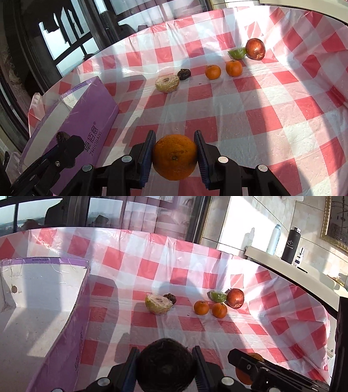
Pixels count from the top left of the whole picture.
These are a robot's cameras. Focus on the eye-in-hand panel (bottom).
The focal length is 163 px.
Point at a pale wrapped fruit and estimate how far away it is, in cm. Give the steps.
Position in the image: (158, 304)
Endpoints: (145, 299), (168, 309)
Span in the image = √((168 - 145)² + (309 - 299)²) = 25 px
True span ≈ 6.0 cm
Depth = focal length · true span / span in the image = 163 · 6.0 / 25 = 39.1 cm
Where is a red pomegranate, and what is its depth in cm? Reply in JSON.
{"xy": [236, 298], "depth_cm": 49.4}
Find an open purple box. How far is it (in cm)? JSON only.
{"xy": [57, 365], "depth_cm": 11.5}
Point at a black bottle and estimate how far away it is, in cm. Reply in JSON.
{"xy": [291, 244], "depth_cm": 57.7}
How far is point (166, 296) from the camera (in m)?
0.443
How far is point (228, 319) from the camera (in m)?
0.450
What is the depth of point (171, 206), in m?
0.663
